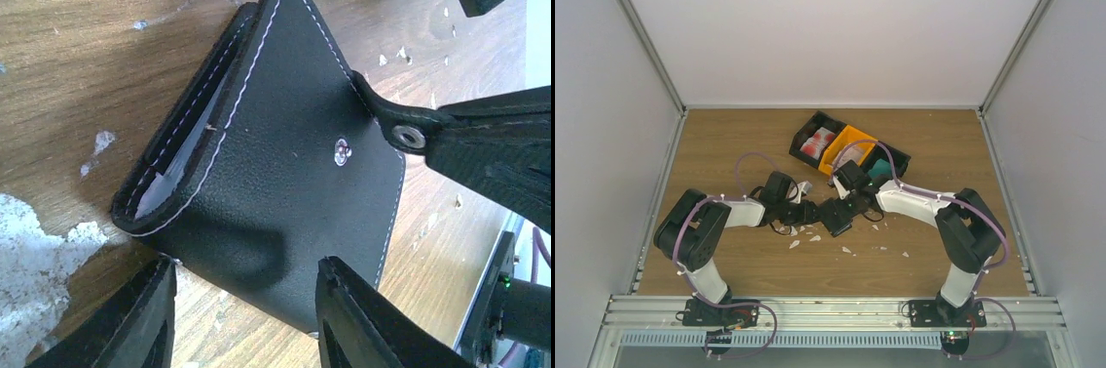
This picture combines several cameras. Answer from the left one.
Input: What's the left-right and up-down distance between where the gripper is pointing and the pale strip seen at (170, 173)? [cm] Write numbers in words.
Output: two centimetres to the left, three centimetres up
